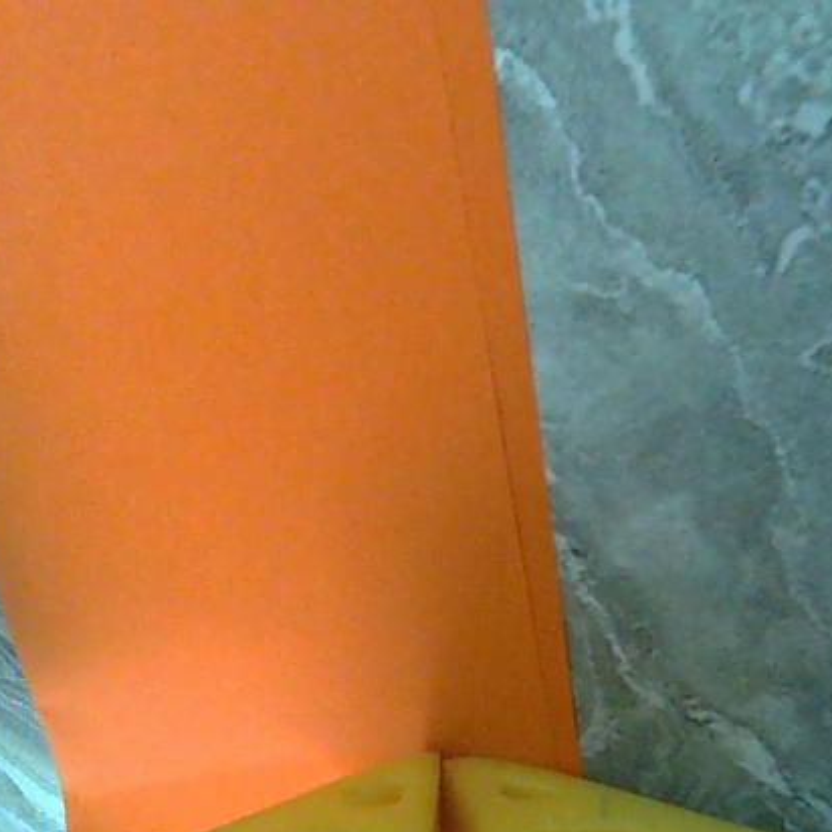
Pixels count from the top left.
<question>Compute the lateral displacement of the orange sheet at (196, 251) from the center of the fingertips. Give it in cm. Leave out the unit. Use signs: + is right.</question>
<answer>-2.4</answer>
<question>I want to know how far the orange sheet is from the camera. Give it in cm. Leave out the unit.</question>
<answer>6.8</answer>
